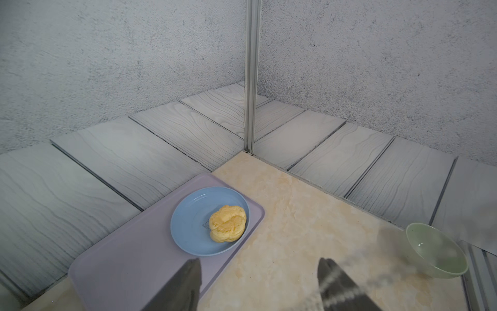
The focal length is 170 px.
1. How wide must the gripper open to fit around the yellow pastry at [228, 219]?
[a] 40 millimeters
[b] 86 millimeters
b
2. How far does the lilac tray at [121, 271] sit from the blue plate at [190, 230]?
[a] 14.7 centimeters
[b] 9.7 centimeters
a
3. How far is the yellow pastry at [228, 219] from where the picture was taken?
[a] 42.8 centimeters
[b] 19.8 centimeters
a
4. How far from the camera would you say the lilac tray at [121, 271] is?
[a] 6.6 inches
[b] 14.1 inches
b
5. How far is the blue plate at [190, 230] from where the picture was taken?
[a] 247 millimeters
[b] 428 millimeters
b
